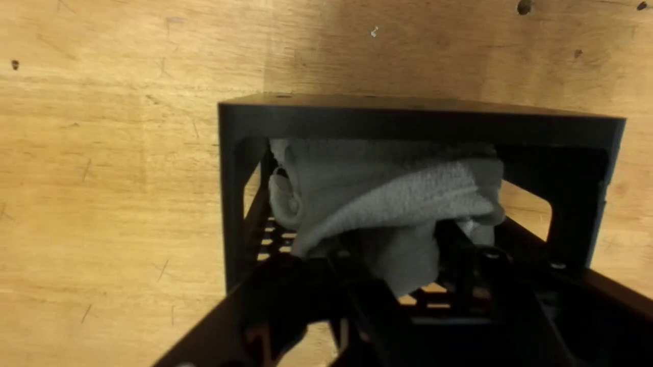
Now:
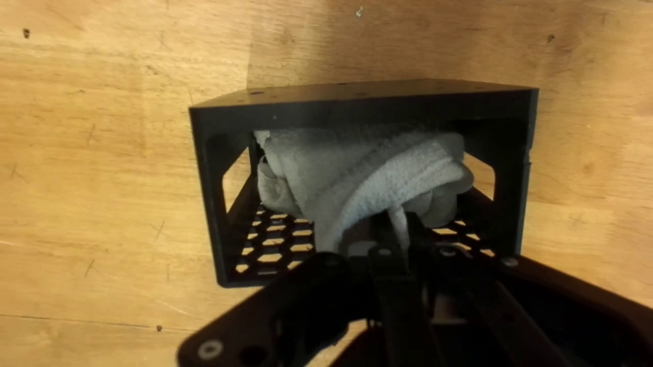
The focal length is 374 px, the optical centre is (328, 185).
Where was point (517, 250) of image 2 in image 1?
moved
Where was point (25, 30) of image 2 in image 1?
[14, 62]
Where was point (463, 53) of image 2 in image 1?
[486, 71]
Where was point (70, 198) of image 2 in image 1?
[65, 239]
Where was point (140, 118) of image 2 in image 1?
[139, 151]
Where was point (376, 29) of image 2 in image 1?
[392, 49]
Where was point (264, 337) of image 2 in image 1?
on the gripper
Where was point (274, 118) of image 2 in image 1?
moved
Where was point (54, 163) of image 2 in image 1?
[47, 203]
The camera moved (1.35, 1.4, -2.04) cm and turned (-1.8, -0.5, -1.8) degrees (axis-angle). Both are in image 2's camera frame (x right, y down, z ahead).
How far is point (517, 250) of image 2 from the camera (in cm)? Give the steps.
Match in image 1: it moved, so can't triangulate
Depth ≈ 16.1 cm
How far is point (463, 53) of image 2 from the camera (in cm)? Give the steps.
Match in image 1: (486, 71)
Lens distortion: small
With the camera's turn undone = (486, 71) rotated by (1.8, 0.5, 1.8) degrees = (495, 63)
Shift in x = 495 − 463 = 32 px
Pixels from centre = 495 − 328 = 167 px
Depth = (focal length × move right − pixels from centre × move ahead) ÷ shift = (374 × 1.35 − 167 × (-2.04)) ÷ 32 = (504.9 − (-340.68)) ÷ 32 = 845.58 ÷ 32 = 26.4 cm
